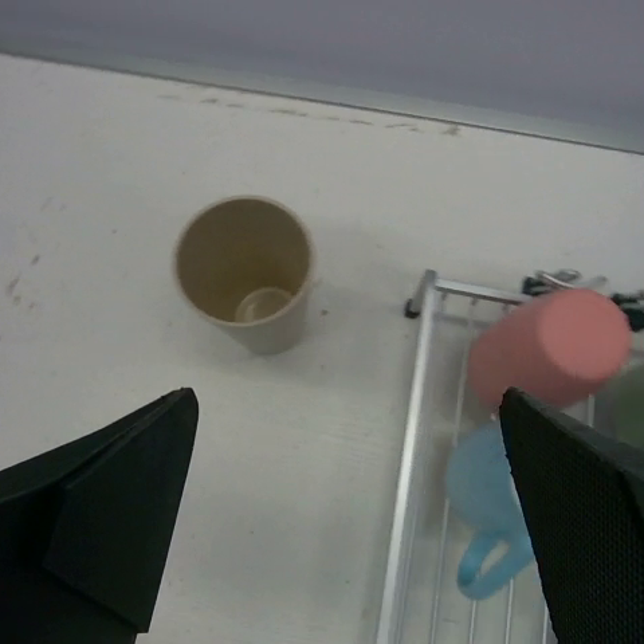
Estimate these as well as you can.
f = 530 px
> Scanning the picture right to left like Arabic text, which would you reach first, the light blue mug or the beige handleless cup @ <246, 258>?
The light blue mug
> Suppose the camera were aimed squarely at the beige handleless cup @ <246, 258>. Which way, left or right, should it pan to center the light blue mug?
Right
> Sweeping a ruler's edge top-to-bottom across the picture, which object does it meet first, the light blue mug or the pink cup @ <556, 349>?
The pink cup
